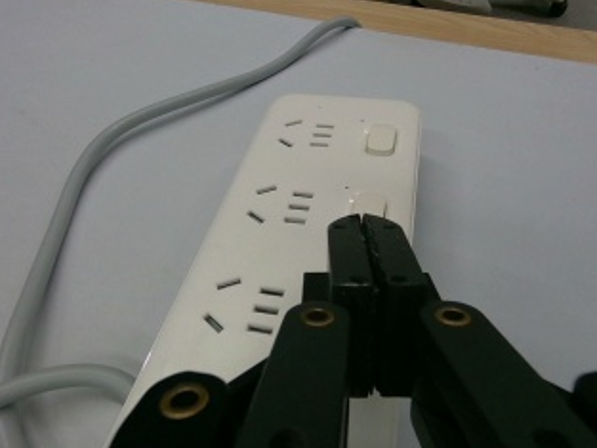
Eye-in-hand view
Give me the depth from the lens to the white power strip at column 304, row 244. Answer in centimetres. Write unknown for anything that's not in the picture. 13.7 centimetres
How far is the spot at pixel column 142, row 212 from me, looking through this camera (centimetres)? 19.5 centimetres
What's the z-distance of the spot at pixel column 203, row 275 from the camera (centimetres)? 13.4 centimetres
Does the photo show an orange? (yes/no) no
